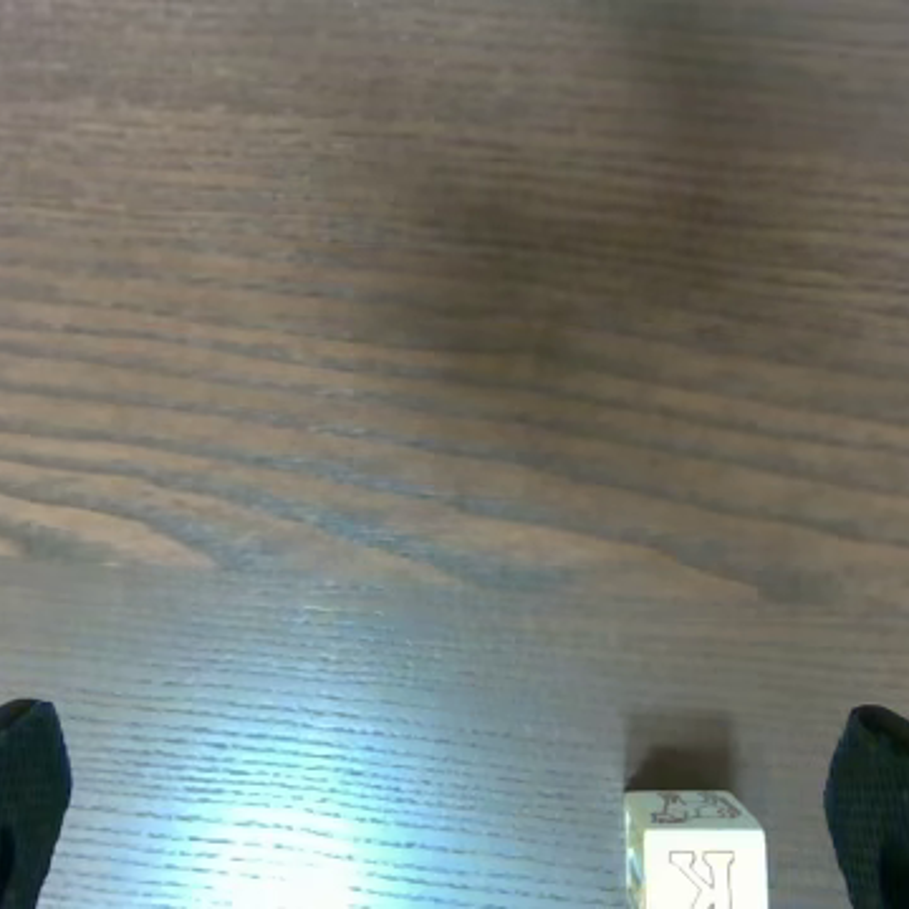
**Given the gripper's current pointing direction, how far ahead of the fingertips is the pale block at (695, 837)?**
7.0 cm

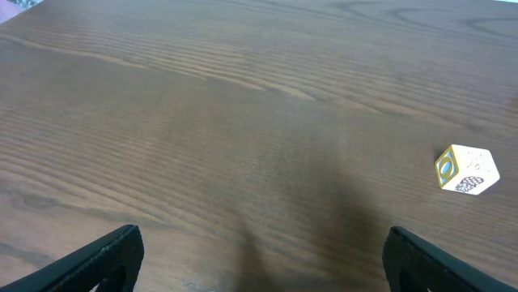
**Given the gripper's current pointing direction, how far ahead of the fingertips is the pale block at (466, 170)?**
11.0 cm

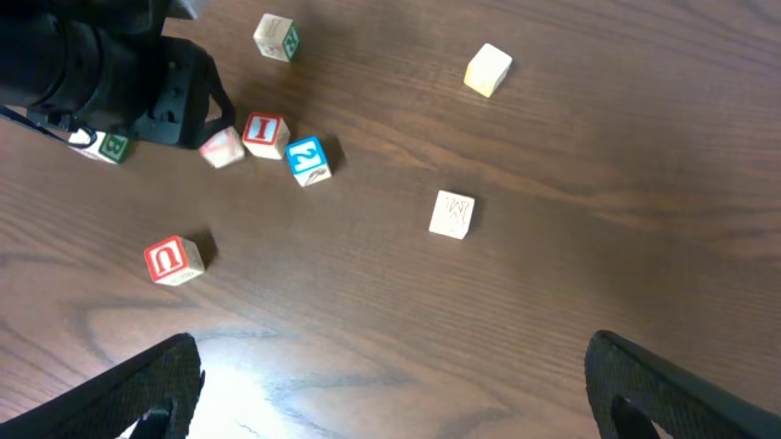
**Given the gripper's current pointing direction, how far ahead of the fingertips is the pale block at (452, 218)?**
22.3 cm

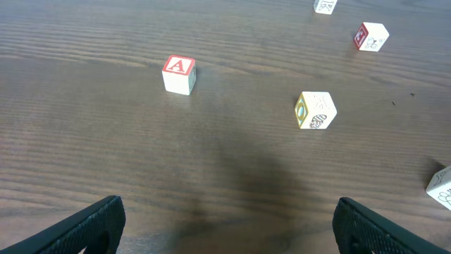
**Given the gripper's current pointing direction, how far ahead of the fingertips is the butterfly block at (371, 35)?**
28.1 cm

